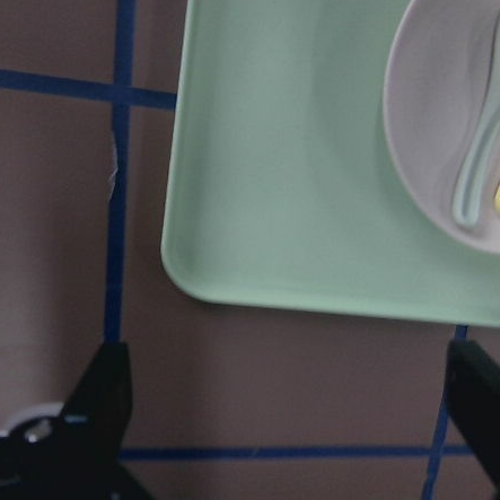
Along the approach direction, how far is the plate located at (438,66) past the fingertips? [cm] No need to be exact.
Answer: The along-axis distance from the fingertips to the plate located at (438,66) works out to 17cm.
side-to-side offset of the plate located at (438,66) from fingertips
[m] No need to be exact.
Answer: The left-right offset of the plate located at (438,66) with respect to the end effector is 0.09m right.
